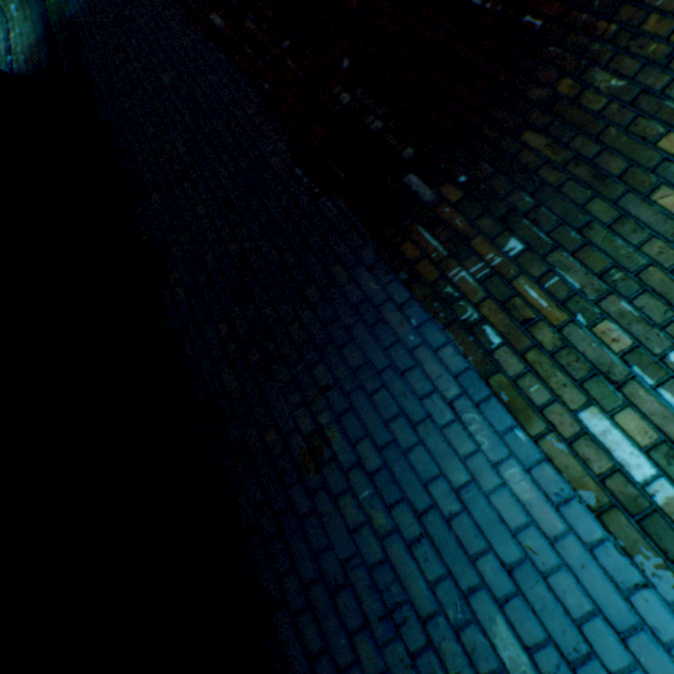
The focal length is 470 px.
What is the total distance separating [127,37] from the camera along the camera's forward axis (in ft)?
16.9

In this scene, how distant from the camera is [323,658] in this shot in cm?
186

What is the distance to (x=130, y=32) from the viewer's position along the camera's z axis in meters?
5.18

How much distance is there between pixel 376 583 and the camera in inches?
75.1

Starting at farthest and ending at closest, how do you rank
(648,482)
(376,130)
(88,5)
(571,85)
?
(88,5)
(376,130)
(571,85)
(648,482)

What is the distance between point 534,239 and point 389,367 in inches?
35.9

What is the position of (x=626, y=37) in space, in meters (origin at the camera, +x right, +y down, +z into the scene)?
(1.36, -1.41, 2.18)

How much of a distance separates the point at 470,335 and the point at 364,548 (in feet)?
3.38

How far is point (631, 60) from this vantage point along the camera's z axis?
85.2 inches

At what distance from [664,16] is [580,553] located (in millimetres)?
2301

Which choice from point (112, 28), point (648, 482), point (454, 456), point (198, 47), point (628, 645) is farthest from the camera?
point (112, 28)

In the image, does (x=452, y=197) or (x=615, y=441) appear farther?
(x=452, y=197)

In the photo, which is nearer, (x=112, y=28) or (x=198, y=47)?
(x=198, y=47)

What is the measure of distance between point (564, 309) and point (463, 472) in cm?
82

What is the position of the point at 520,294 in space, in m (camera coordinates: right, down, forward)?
(0.83, -0.20, 2.16)

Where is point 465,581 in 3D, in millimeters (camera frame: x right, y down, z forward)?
(470, 902, 1805)

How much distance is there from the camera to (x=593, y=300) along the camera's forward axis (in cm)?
201

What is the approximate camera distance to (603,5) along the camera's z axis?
226cm

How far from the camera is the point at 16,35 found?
674 centimetres

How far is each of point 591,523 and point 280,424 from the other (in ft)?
4.45

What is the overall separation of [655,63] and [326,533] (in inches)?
100.0

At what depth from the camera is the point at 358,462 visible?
213cm

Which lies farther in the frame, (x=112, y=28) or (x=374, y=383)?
(x=112, y=28)
